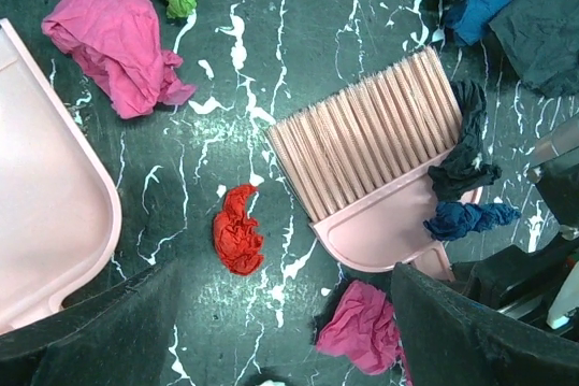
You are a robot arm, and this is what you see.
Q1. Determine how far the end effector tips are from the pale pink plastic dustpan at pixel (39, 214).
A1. 15.1 centimeters

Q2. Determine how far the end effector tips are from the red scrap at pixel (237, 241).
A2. 8.7 centimeters

